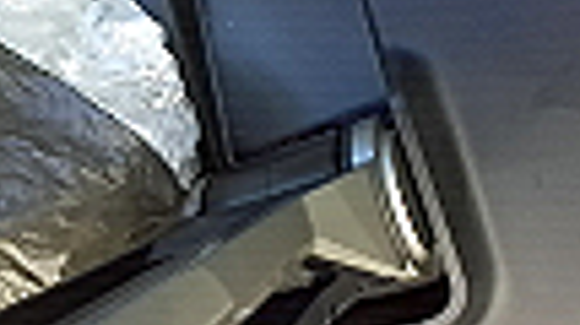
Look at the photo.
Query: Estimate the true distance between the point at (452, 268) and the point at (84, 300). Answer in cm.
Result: 26.0
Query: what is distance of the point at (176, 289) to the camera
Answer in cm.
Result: 16.3
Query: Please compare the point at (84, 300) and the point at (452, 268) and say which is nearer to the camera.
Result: point at (84, 300)
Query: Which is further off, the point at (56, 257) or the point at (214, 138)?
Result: point at (214, 138)
